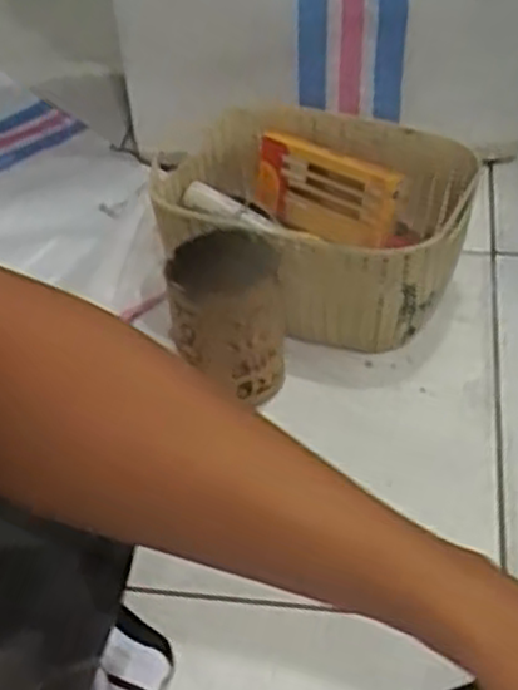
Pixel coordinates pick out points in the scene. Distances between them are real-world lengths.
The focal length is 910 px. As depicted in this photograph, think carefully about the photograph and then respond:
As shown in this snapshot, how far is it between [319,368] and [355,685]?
28.8 cm

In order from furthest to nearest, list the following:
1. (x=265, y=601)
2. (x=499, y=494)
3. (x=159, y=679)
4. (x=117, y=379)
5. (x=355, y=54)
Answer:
(x=355, y=54) → (x=499, y=494) → (x=265, y=601) → (x=159, y=679) → (x=117, y=379)

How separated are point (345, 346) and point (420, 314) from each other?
68 mm

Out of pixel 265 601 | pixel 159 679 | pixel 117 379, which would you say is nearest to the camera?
pixel 117 379

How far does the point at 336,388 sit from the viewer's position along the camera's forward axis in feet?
2.404

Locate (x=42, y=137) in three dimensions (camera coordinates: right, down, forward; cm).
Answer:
(-24.9, -23.6, 107.9)

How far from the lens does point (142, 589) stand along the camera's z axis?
0.587 meters

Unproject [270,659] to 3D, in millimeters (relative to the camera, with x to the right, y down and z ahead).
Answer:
(7, 194, 550)

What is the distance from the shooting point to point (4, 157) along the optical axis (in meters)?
1.107

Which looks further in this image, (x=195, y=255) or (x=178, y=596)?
(x=195, y=255)

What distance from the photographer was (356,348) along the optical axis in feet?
2.467

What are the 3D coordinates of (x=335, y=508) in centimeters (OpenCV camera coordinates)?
(3.0, 6.4, 35.2)

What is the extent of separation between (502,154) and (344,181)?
0.328 metres

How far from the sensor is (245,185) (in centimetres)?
85.6

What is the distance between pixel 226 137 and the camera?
85.9 centimetres

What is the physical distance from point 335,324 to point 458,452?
14.3 centimetres

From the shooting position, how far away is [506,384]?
0.702 m

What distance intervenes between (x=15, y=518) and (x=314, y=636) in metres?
0.240

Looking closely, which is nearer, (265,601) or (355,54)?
(265,601)

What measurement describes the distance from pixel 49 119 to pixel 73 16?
45.9 centimetres

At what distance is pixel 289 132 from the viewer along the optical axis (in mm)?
830

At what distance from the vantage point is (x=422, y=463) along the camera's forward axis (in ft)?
2.261
